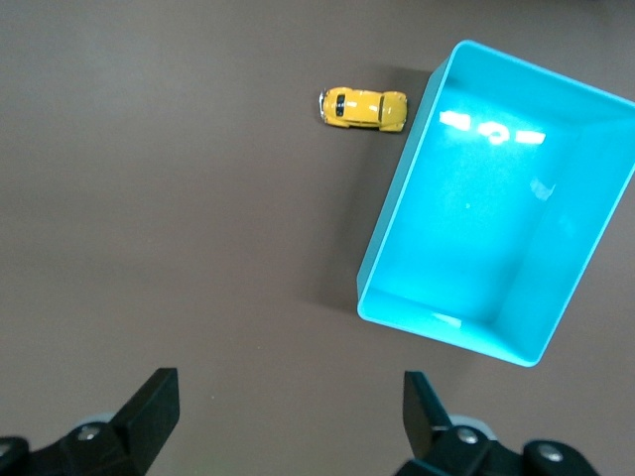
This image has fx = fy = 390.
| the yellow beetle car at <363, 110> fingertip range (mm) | 376 |
